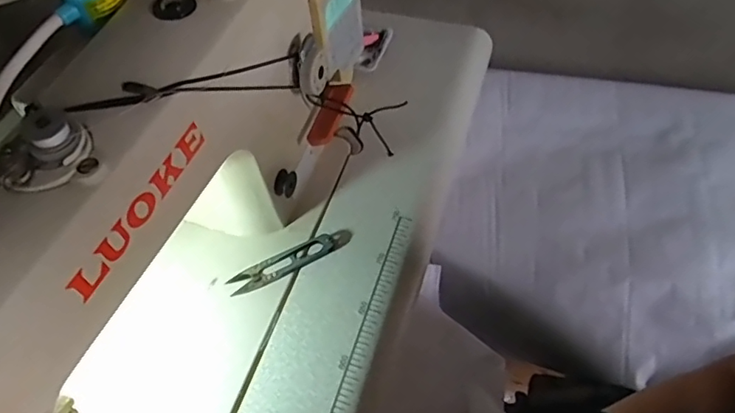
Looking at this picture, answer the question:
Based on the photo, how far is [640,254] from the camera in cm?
72.2

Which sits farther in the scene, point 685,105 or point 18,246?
point 685,105

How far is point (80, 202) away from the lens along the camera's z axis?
0.292 meters

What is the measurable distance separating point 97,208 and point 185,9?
0.534 feet

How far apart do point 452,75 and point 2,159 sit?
0.547m

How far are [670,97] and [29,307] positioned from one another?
0.967 metres

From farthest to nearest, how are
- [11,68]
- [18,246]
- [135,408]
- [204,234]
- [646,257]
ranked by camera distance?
[646,257] > [204,234] > [135,408] > [11,68] > [18,246]

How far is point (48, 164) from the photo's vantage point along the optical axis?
30.1 cm

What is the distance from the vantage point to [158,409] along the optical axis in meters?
0.454

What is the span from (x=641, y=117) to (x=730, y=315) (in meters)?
0.329

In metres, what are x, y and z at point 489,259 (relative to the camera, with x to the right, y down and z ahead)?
(0.164, 0.072, 0.734)

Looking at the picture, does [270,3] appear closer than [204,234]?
Yes

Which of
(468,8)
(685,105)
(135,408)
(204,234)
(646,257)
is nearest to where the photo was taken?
(135,408)

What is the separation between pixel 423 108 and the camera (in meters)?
0.703

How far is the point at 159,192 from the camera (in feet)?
1.102

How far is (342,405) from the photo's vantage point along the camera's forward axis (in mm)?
437

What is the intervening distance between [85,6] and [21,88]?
7.3cm

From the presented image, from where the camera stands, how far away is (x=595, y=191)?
0.798 m

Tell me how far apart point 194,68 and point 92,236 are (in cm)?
12.9

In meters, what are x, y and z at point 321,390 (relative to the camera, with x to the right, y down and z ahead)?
(-0.037, 0.149, 0.443)

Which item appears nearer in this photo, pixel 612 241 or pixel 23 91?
pixel 23 91

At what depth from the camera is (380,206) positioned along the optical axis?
551 millimetres

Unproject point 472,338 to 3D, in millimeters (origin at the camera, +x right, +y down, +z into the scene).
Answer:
(109, 138, 570)
